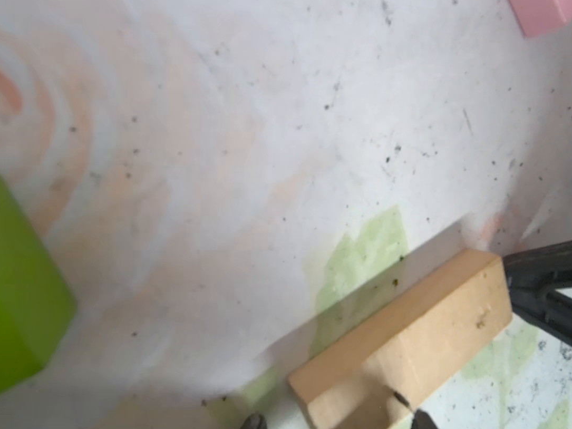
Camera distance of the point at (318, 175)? ~10cm.
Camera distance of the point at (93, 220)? ~8cm.
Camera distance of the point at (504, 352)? ~13cm.
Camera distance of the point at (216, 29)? ~9cm.
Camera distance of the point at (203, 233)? ~9cm.
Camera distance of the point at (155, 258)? ~9cm.
